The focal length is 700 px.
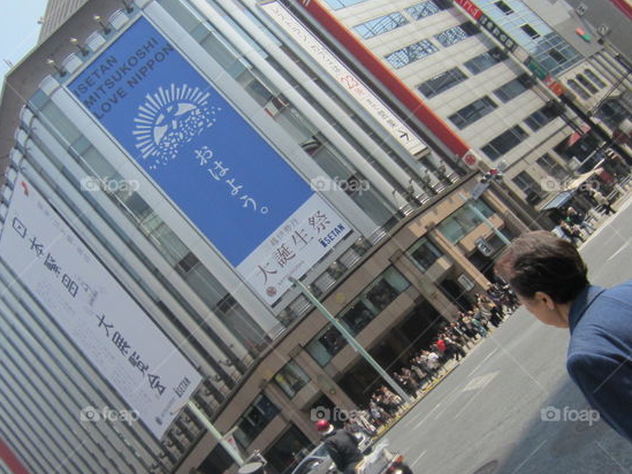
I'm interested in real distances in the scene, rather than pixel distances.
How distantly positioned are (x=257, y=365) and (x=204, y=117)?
50.3ft

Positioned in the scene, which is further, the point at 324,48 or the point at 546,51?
the point at 546,51

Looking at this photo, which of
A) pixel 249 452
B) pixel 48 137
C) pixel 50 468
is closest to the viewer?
pixel 249 452

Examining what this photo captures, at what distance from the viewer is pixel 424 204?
137 feet

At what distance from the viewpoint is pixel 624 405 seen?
2595 mm

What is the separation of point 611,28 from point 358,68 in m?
41.8

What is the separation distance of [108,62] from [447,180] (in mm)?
23622

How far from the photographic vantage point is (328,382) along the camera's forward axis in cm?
3864

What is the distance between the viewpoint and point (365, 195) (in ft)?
135

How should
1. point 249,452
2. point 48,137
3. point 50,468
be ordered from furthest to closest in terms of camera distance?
point 50,468 → point 48,137 → point 249,452

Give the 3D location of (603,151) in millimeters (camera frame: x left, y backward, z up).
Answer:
(-23786, -57747, 7074)

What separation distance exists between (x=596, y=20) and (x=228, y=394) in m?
59.7

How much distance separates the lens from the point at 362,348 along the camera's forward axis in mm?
36445

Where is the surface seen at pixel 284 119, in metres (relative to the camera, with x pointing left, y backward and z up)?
(1.89, -42.52, 7.15)

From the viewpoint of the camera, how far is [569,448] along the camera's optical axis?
287 inches

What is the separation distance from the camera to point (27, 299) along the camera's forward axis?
5869 centimetres

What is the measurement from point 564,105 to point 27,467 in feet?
201

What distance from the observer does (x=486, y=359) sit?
21612 millimetres

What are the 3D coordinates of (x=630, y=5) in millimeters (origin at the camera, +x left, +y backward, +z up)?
(-33629, -75172, 24801)

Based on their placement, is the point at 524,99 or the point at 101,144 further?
the point at 524,99

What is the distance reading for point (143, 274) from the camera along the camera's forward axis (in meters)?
45.3

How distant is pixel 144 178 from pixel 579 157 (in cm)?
3565

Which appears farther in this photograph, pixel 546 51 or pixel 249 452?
pixel 546 51
